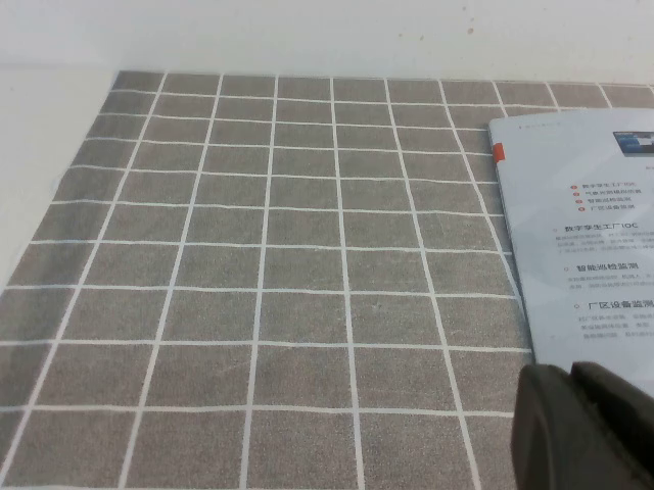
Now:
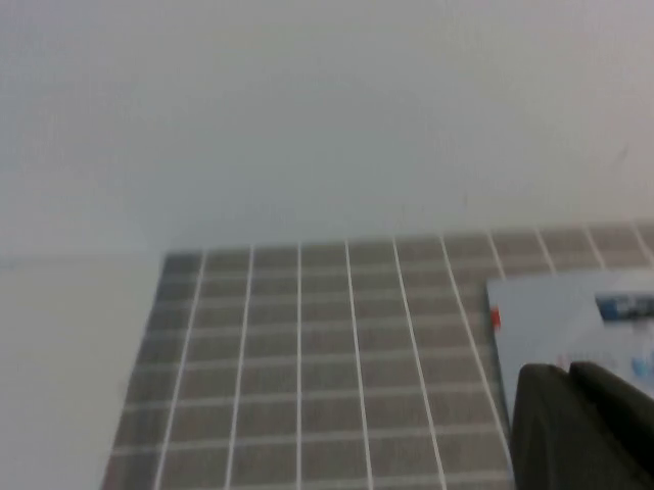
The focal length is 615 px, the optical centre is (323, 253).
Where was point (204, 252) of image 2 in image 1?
[166, 73]
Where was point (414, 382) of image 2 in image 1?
[402, 202]
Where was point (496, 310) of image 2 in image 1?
[499, 145]
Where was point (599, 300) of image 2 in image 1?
[618, 136]
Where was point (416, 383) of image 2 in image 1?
[404, 203]
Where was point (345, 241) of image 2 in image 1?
[330, 78]
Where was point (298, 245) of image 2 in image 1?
[276, 76]
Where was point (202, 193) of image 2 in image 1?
out of view
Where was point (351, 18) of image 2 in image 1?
out of view
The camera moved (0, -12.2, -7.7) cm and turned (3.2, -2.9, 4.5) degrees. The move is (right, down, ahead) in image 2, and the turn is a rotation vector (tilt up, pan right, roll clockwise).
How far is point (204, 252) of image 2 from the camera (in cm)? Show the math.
In image 1: (166, 73)
Lens distortion: small
Without the rotation = (166, 73) rotated by (-3.2, 2.9, -4.5) degrees = (189, 123)
Parallax in y = 123 - 252 = -129 px
Pixels from centre = 123 - 253 = -130 px
Depth = (focal length × move down - pixels from centre × move ahead) / parallax = (615 × (-12.2) - (-130) × (-7.7)) / (-129) = (-7503 - 1001) / (-129) = -8504 / (-129) = 65.9 cm
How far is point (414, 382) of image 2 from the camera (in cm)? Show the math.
In image 1: (402, 202)
Lens distortion: small
Without the rotation = (402, 202) rotated by (-3.2, 2.9, -4.5) degrees = (431, 229)
Parallax in y = 229 - 382 = -153 px
Pixels from centre = 229 - 253 = -24 px
Depth = (focal length × move down - pixels from centre × move ahead) / parallax = (615 × (-12.2) - (-24) × (-7.7)) / (-153) = (-7503 - 184.8) / (-153) = -7687.8 / (-153) = 50.2 cm
